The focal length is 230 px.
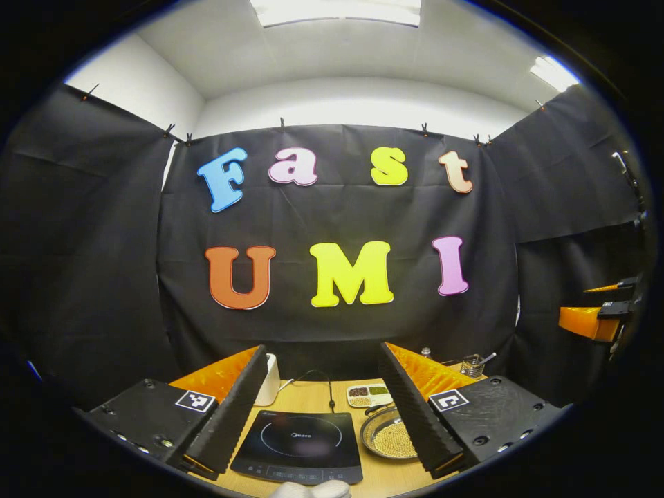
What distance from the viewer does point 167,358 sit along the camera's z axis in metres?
0.671

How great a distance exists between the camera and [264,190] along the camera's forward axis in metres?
0.926

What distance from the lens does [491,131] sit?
3.927ft

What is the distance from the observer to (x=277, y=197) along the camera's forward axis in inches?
36.48

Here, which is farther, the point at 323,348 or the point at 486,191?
the point at 486,191

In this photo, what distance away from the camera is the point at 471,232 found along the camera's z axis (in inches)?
36.82

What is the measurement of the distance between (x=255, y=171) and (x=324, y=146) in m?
0.358

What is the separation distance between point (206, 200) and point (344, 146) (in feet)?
2.380

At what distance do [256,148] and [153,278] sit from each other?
0.857 meters

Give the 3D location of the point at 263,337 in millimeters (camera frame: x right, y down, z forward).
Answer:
(-285, 418, 820)

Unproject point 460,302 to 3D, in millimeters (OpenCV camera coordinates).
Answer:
(588, 273, 857)

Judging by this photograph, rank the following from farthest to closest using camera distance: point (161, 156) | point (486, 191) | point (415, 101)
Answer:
1. point (415, 101)
2. point (486, 191)
3. point (161, 156)

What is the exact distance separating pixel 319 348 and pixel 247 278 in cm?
44.5

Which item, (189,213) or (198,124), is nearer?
(189,213)

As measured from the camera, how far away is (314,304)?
0.869 m

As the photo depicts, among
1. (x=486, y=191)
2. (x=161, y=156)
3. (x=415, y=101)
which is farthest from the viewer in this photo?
(x=415, y=101)

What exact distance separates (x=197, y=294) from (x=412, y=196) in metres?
1.094

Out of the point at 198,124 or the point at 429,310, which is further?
the point at 198,124

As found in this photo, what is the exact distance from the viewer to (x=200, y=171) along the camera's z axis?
0.903m

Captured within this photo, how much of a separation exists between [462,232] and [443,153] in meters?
0.514

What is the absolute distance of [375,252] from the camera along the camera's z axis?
3.019 ft

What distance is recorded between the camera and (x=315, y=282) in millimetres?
882

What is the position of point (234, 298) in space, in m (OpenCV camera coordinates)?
(-0.406, 0.232, 0.836)
